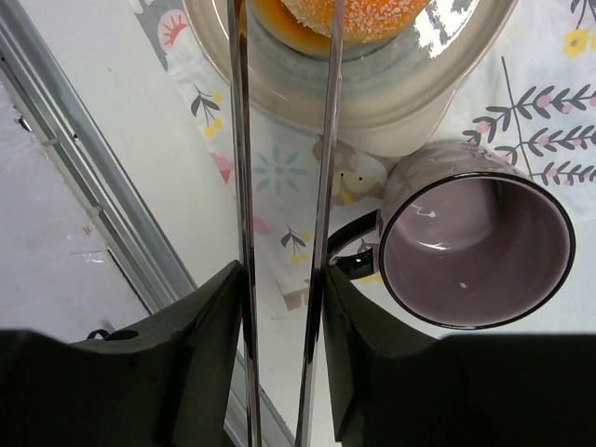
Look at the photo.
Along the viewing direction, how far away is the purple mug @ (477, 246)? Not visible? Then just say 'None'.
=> 0.249 metres
